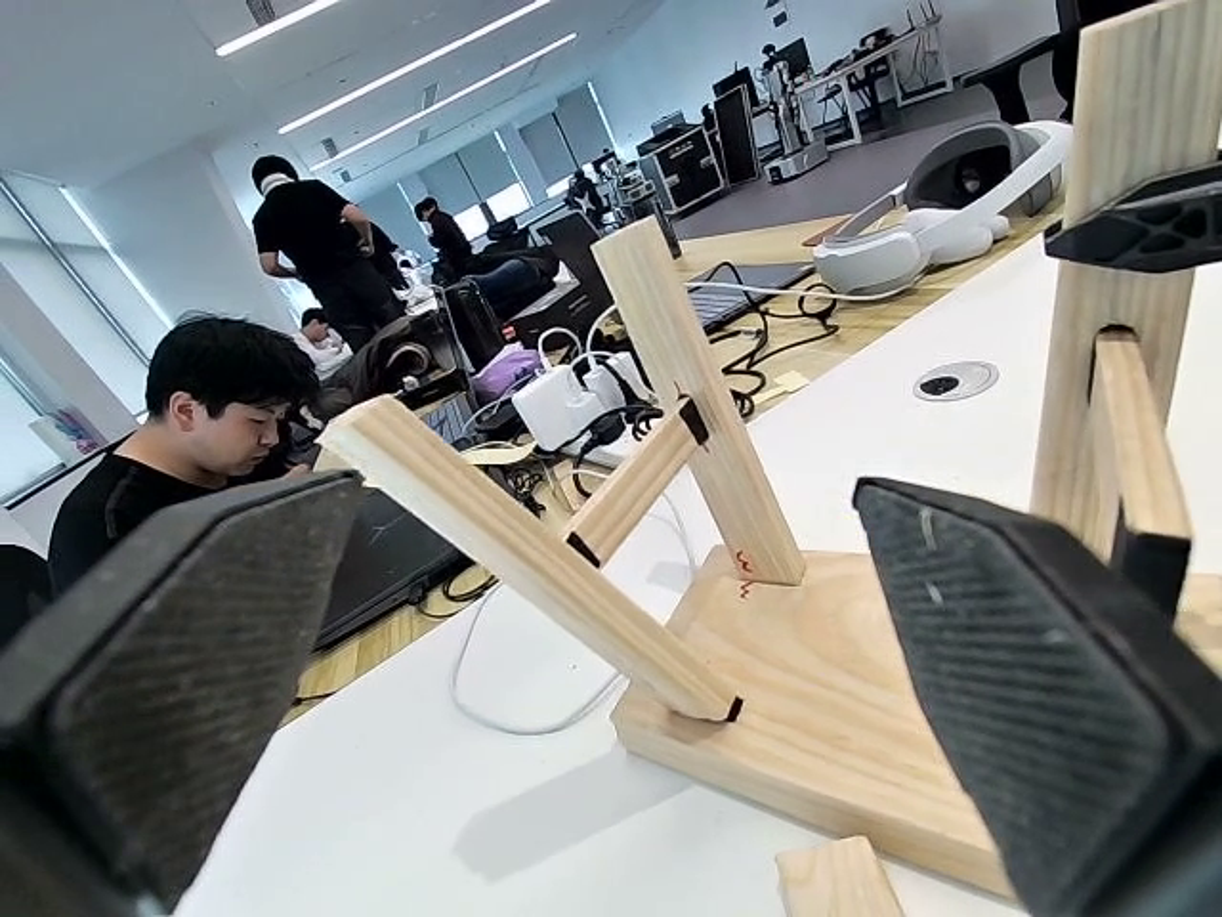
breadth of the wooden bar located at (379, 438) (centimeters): 2.5
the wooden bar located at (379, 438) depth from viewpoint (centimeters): 17.0
